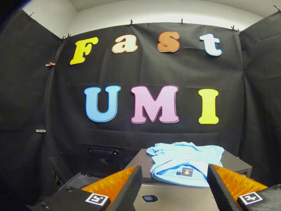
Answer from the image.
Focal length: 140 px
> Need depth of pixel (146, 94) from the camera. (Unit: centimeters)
~104.0cm
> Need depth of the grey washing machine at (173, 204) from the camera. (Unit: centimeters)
~27.0cm
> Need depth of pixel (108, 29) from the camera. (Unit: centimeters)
~117.4cm
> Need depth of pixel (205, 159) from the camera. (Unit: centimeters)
~36.7cm
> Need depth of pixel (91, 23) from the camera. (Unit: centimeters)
~125.4cm
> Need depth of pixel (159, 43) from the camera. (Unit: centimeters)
~107.3cm
